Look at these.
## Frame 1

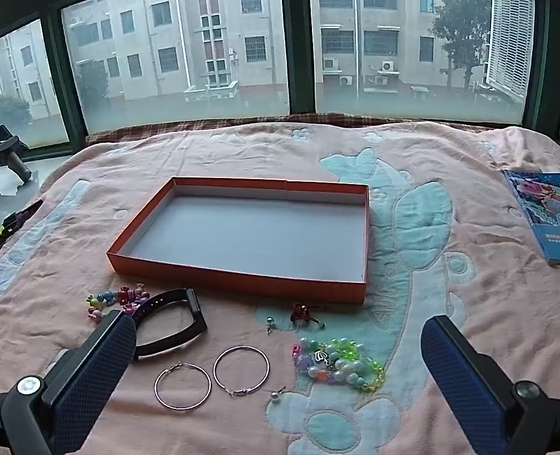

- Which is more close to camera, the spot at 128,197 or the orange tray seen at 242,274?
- That's the orange tray seen at 242,274.
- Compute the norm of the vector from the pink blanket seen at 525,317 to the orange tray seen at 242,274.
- The distance is about 300 mm.
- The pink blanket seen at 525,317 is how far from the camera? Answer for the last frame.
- About 278 mm.
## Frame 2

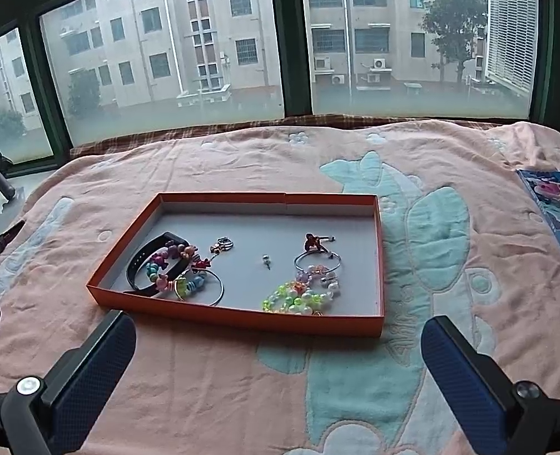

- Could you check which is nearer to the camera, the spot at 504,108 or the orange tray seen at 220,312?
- The orange tray seen at 220,312 is nearer the lens.
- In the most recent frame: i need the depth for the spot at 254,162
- The camera is 583 mm from the spot at 254,162.
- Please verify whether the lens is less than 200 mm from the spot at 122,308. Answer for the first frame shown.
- no
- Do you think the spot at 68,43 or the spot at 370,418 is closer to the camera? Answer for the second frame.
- It looks like the spot at 370,418 is nearer.
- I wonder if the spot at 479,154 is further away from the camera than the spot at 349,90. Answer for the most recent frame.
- no
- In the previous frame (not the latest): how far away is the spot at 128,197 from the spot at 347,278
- Roughly 393 mm.
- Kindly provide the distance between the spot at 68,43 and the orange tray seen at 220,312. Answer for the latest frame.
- They're about 742 mm apart.
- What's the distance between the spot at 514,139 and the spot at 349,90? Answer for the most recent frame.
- ~364 mm
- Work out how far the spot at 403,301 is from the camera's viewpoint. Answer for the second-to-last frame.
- I'd estimate 330 mm.
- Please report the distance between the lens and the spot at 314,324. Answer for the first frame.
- 318 mm, roughly.
